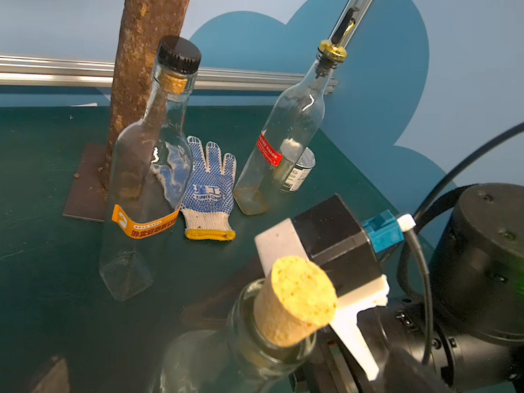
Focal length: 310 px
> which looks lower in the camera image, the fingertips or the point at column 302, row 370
the point at column 302, row 370
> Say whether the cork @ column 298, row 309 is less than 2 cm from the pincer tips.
no
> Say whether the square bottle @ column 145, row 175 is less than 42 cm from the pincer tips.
yes
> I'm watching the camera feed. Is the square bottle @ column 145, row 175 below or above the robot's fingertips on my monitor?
above
